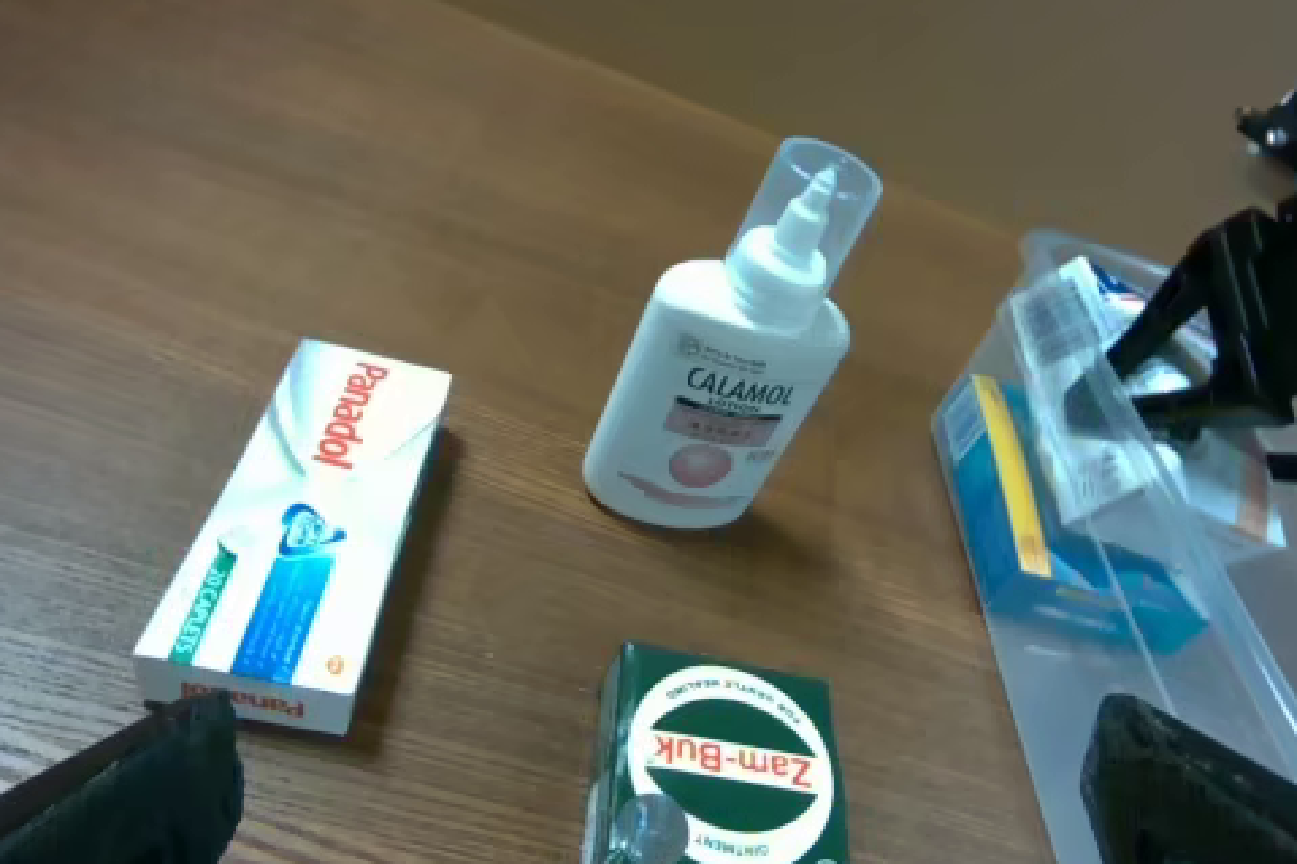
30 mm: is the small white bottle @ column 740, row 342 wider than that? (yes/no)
Yes

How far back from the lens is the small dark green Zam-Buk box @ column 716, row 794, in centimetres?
It's roughly 22.0 cm from the lens.

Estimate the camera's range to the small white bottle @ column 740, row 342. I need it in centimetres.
I'd say 25.1 cm.

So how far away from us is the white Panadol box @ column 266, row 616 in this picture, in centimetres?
21.6 cm or so.

